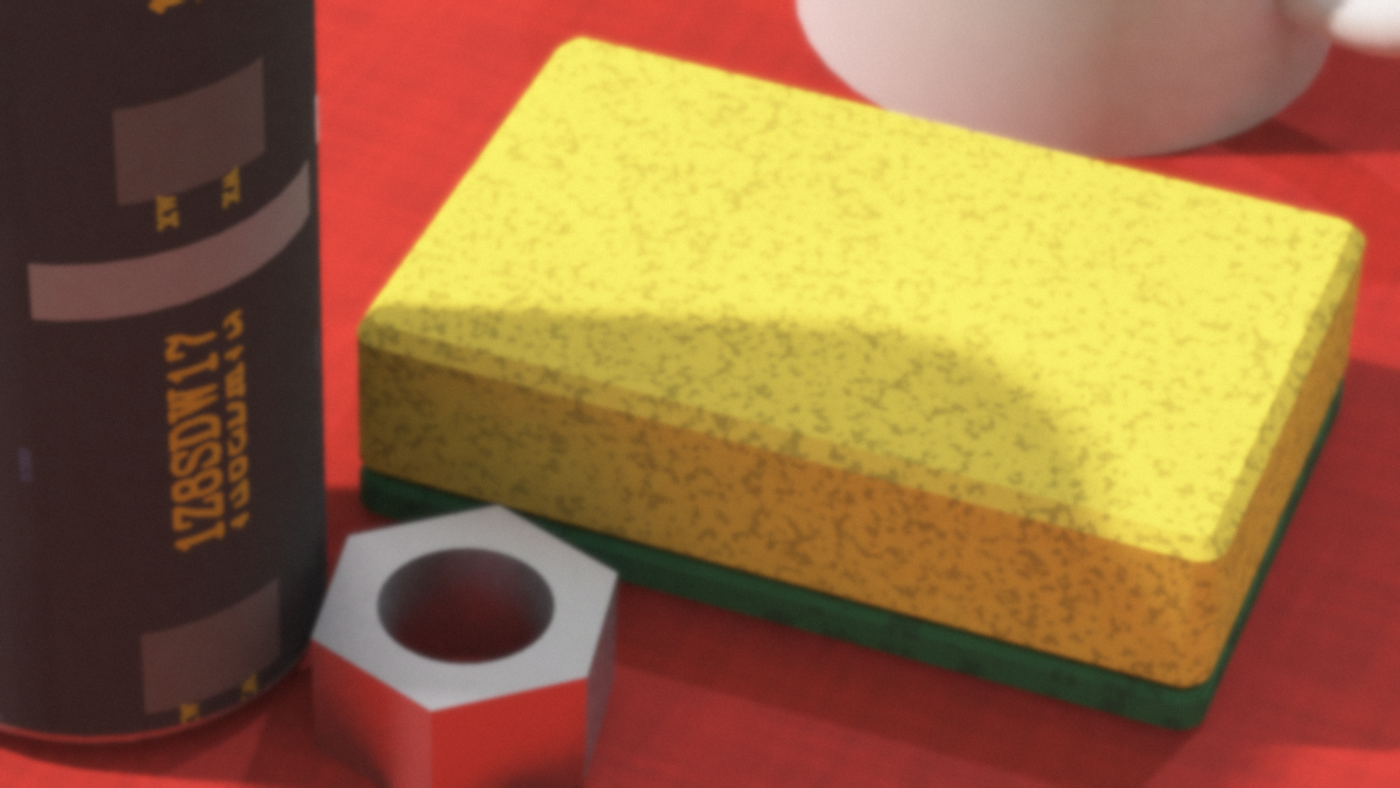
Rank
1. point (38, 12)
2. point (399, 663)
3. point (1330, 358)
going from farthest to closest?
1. point (1330, 358)
2. point (399, 663)
3. point (38, 12)

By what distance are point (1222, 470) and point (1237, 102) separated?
0.113 metres

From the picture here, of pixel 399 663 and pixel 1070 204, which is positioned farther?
pixel 1070 204

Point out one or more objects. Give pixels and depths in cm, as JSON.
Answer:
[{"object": "sponge", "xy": [867, 376], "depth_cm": 55.9}]

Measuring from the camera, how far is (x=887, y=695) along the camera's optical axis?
0.558 metres

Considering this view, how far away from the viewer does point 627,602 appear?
570 millimetres

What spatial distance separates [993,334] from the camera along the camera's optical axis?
56.7 centimetres

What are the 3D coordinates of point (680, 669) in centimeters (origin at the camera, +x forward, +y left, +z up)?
(56.1, 0.2, -3.3)

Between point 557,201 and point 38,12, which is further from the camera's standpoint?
point 557,201

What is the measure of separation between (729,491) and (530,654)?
0.117ft

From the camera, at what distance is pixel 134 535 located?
0.523 m

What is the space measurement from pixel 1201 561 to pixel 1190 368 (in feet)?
0.110

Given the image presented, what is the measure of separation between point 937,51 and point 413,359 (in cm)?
11.2

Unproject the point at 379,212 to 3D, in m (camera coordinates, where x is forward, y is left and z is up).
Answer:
(0.631, 0.043, 0.024)

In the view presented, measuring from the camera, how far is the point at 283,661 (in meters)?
0.550

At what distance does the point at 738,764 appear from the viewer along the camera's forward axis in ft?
1.798

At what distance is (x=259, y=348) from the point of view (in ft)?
1.701

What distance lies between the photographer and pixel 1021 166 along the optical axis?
594mm
